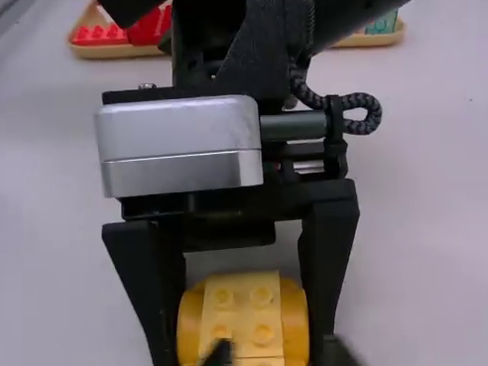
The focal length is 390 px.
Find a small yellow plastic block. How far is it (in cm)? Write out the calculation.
Location: (241, 304)
Edges: (202, 314), (280, 314)
Apparent size = 280 − 202 = 78 px
True size ≈ 3.1 cm
Depth = focal length × true size / apparent size = 390 × 3.1 / 78 = 15.5 cm
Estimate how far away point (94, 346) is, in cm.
18.7
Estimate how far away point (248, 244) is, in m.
0.20
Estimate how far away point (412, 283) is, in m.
0.21
